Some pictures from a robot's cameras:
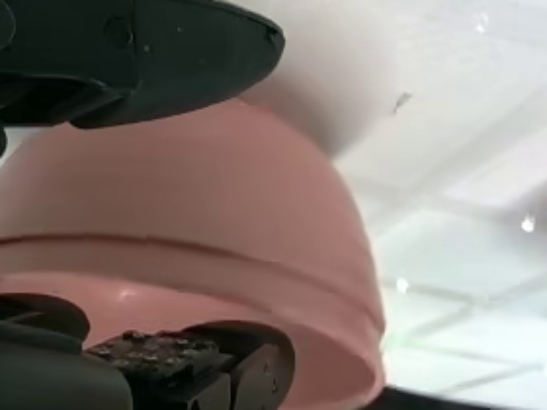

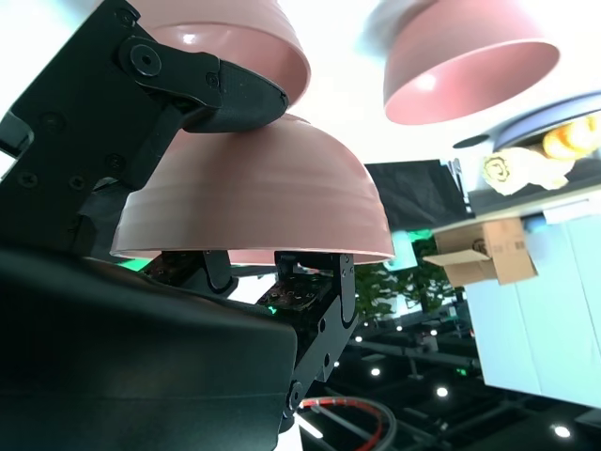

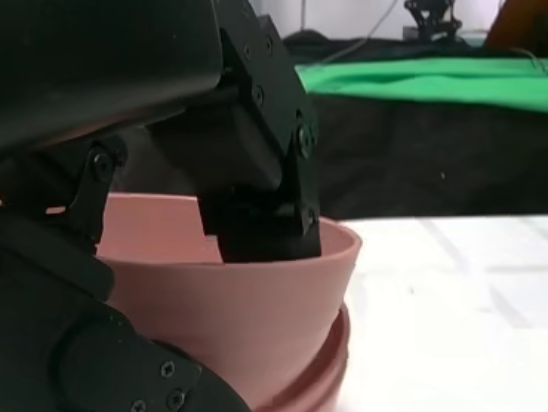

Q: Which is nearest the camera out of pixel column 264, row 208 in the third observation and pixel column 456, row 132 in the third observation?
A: Pixel column 264, row 208 in the third observation is closer to the camera.
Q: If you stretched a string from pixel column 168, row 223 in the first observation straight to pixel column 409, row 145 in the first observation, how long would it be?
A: Roughly 0.107 m.
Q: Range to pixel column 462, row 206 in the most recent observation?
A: Estimated at 0.752 m.
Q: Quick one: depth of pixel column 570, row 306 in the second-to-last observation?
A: Depth: 1.801 m.
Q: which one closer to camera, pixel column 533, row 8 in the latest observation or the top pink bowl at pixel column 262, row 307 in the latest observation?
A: The top pink bowl at pixel column 262, row 307 in the latest observation is the nearer one.
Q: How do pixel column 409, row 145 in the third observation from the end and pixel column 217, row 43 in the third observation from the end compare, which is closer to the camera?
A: Looks like pixel column 217, row 43 in the third observation from the end.
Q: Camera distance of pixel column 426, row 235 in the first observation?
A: 0.316 m, roughly.
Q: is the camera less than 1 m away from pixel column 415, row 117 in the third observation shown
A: Yes.
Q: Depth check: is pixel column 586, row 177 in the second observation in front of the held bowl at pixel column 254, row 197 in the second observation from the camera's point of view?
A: No.
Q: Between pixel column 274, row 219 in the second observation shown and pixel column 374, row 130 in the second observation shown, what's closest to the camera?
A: Pixel column 274, row 219 in the second observation shown is nearer the lens.
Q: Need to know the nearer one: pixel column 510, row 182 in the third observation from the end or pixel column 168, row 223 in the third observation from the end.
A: It's pixel column 168, row 223 in the third observation from the end.
